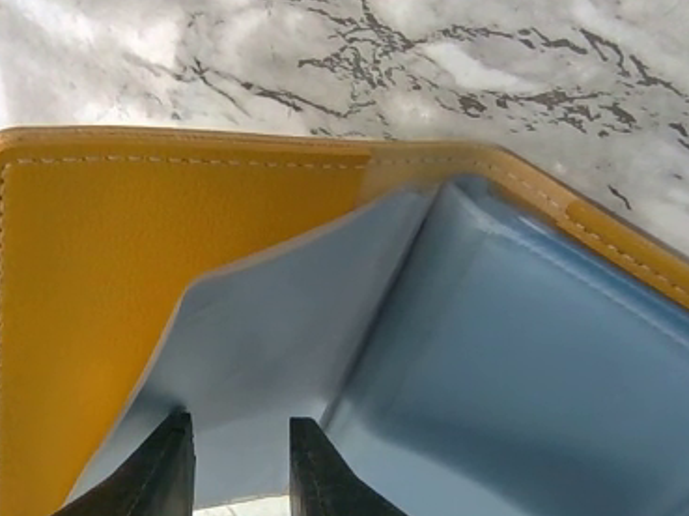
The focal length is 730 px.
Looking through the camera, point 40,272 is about 10.8 centimeters away.
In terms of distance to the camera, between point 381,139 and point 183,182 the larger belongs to point 381,139.
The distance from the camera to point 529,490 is 13.7 centimeters.
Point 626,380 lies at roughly 12.0 centimeters from the camera.
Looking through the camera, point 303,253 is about 12.5 centimeters away.
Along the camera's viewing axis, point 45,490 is 14.0 centimeters out.
